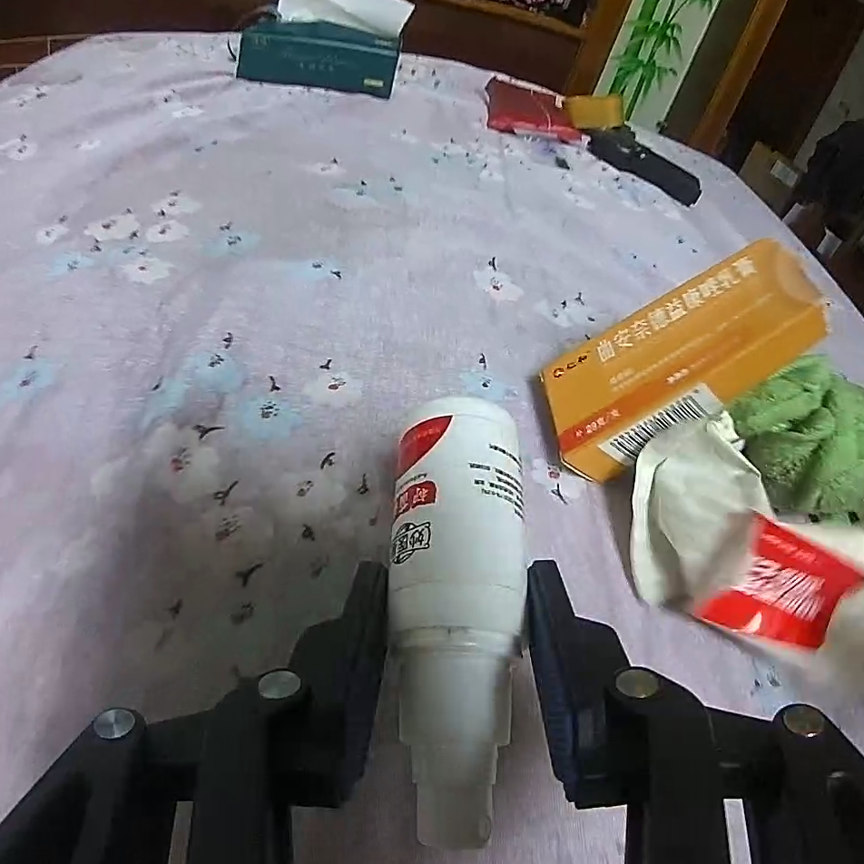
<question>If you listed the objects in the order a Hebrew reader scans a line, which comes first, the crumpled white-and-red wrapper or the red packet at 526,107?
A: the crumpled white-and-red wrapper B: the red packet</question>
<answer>A</answer>
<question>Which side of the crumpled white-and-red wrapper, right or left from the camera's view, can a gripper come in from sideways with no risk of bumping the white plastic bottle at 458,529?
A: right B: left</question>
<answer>A</answer>
